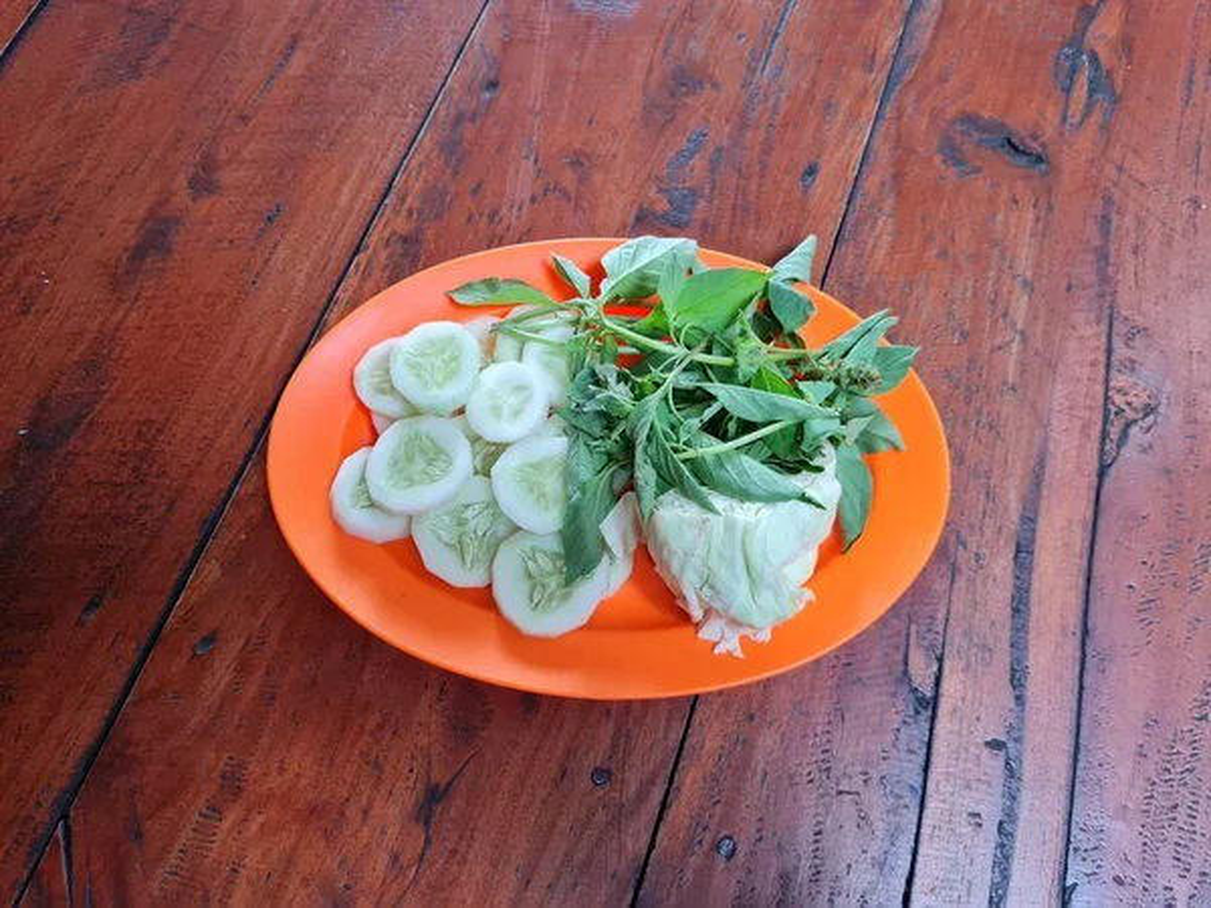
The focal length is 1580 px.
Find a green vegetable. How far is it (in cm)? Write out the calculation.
Location: (707, 390)
Endpoints: (453, 297), (901, 438)
Size in pixels = sqrt((901 - 453)^2 + (438 - 297)^2) = 470 px
Physical size: about 17.6 cm
Depth = focal length * physical size / size in pixels = 1580 * 17.6 / 470 = 59.2 cm
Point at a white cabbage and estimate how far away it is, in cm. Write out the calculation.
Location: (741, 557)
Endpoints: (675, 592), (840, 497)
Size in pixels = sqrt((840 - 675)^2 + (592 - 497)^2) = 190 px
Physical size: about 7.0 cm
Depth = focal length * physical size / size in pixels = 1580 * 7.0 / 190 = 58.2 cm
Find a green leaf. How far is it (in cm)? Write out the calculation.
Location: (763, 404)
Endpoints: (699, 386), (834, 414)
Size in pixels = sqrt((834 - 699)^2 + (414 - 386)^2) = 138 px
Physical size: about 5.0 cm
Depth = focal length * physical size / size in pixels = 1580 * 5.0 / 138 = 57.2 cm
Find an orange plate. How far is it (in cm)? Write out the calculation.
Location: (644, 604)
Endpoints: (269, 471), (917, 574)
Size in pixels = sqrt((917 - 269)^2 + (574 - 471)^2) = 656 px
Physical size: about 25.2 cm
Depth = focal length * physical size / size in pixels = 1580 * 25.2 / 656 = 60.7 cm
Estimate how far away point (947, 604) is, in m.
0.649
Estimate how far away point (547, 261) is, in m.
0.658
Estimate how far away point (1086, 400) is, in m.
0.690
